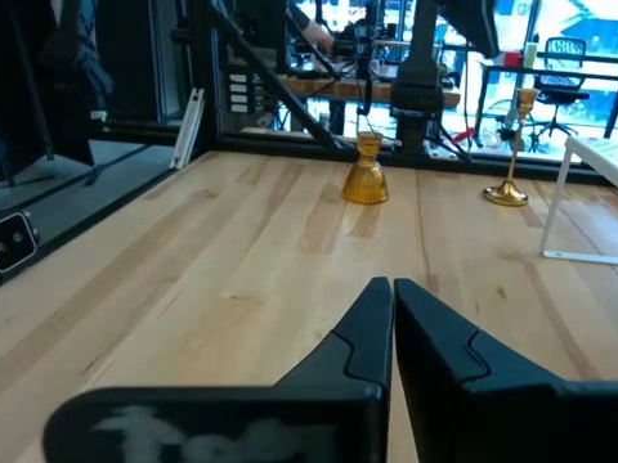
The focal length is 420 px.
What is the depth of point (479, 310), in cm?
37.7
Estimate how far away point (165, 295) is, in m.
0.370
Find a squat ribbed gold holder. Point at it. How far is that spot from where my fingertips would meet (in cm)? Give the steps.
Where the fingertips would meet: at (401, 302), depth: about 10.9 cm
Squat ribbed gold holder: at (365, 187), depth: about 58.3 cm
Ahead = object depth - fingertip depth = 58.3 - 10.9 = 47.4 cm
Right of the fingertips: about -0.5 cm
Down from the fingertips: about -8.0 cm
Straight-line distance = sqrt(ahead^2 + right^2 + down^2) = sqrt(47.4^2 + (-0.5)^2 + (-8.0)^2) = 48.1 cm
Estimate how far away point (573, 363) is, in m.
0.323
